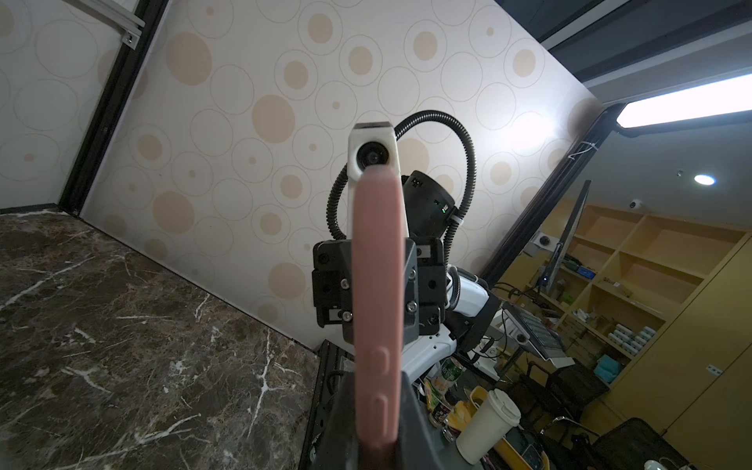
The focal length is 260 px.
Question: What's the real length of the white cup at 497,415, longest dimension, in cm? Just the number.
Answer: 20.0

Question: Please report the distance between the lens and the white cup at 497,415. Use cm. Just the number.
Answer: 68.5

